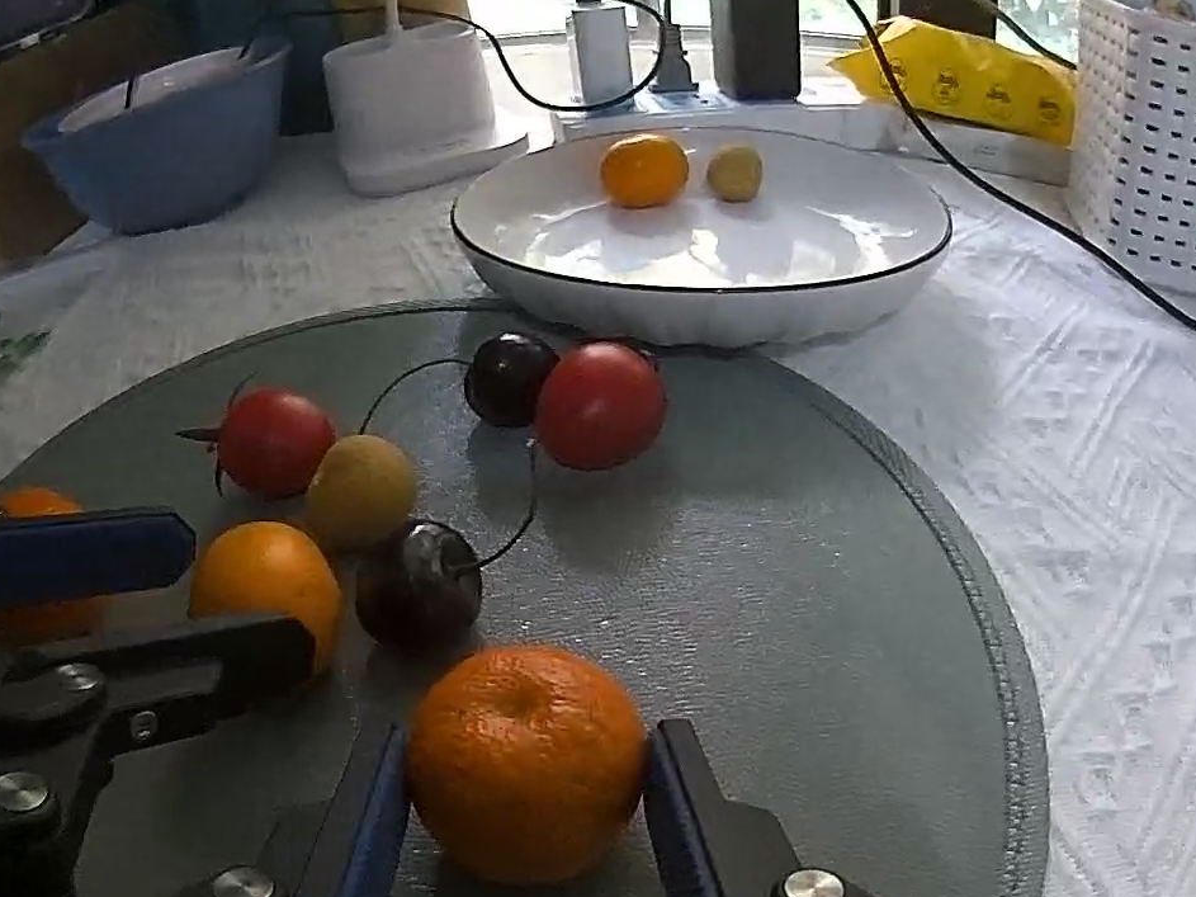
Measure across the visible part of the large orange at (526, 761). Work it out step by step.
True span ≈ 3.7 cm
Edges: (526, 645), (526, 883)
Apparent span = 883 − 645 = 238 px
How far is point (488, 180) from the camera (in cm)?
28.5
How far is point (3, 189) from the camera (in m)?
0.363
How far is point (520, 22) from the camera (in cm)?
173.3
